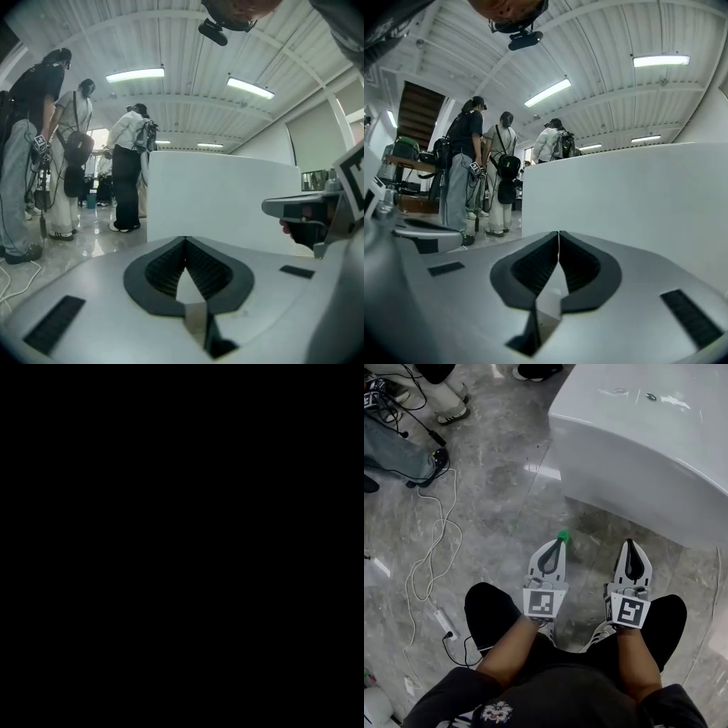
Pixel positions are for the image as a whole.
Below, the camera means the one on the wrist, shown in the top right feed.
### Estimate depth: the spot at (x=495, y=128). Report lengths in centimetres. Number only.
123

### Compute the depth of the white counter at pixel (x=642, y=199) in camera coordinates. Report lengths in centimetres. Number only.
17

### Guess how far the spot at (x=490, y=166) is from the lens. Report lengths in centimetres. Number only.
122

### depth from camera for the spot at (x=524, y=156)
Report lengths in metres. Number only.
5.89

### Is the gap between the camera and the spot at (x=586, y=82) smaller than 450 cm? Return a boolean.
true

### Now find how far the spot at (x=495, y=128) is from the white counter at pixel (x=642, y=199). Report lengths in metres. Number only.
1.53

